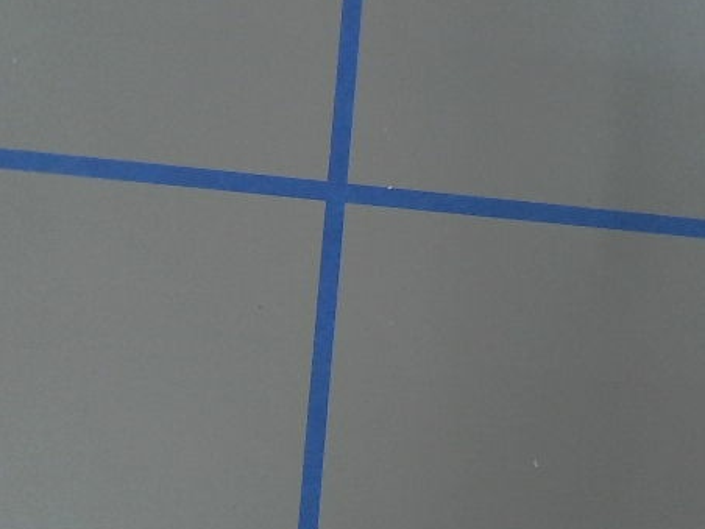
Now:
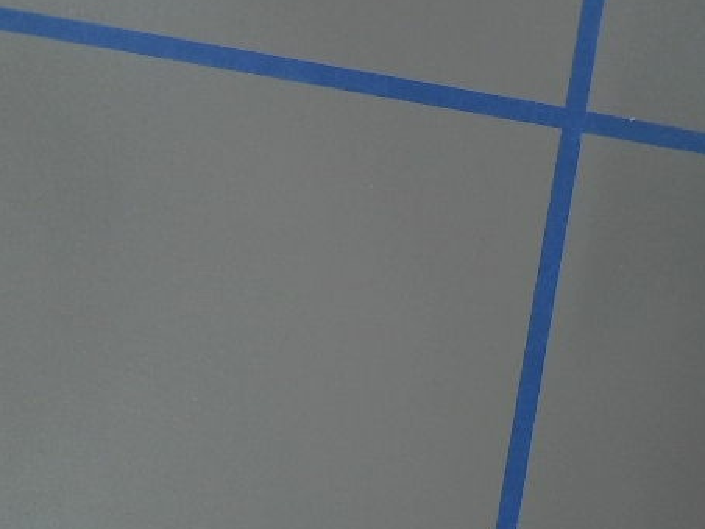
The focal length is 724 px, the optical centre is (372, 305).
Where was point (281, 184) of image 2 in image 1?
[67, 271]
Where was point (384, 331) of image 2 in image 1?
[176, 398]
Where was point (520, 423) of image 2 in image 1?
[310, 472]
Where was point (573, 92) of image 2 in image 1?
[333, 168]
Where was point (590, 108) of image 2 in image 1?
[350, 181]
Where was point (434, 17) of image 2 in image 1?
[199, 108]
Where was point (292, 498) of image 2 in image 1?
out of view
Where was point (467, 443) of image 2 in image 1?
[262, 495]
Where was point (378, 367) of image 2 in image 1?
[172, 432]
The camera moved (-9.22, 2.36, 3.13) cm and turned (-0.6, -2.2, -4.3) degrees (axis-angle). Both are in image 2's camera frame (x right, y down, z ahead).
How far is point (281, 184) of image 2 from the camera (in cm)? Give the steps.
Match in image 1: (67, 271)
Lens distortion: small
Without the rotation = (67, 271) rotated by (0.6, 2.2, 4.3) degrees = (103, 243)
Disparity in x = 103 - 281 = -178 px
Pixels from centre = 103 - 372 = -269 px
Depth = (focal length * move right - pixels from centre * move ahead) / disparity = (724 * (-9.22) - (-269) * 3.13) / (-178) = (-6675.28 - (-841.97)) / (-178) = -5833.31 / (-178) = 32.8 cm
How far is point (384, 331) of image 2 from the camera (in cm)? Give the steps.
Match in image 1: (176, 398)
Lens distortion: small
Without the rotation = (176, 398) rotated by (0.6, 2.2, 4.3) degrees = (200, 376)
Disparity in x = 200 - 384 = -184 px
Pixels from centre = 200 - 372 = -172 px
Depth = (focal length * move right - pixels from centre * move ahead) / disparity = (724 * (-9.22) - (-172) * 3.13) / (-184) = (-6675.28 - (-538.36)) / (-184) = -6136.92 / (-184) = 33.4 cm
